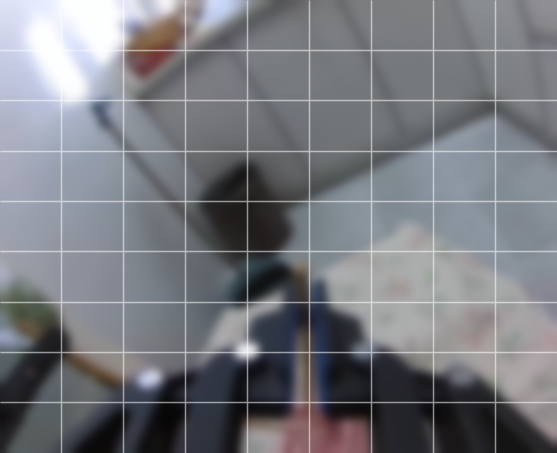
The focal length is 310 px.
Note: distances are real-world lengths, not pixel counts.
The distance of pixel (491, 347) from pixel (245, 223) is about 87.6 cm.
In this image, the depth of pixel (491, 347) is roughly 30.6 cm.
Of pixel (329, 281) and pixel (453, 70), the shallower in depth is pixel (329, 281).
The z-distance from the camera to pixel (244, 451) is 38.9 cm.
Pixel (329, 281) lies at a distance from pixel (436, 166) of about 74.6 cm.
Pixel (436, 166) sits 101.4 cm from the camera.
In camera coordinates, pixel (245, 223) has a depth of 107.6 cm.
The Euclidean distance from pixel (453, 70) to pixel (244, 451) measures 130.0 cm.
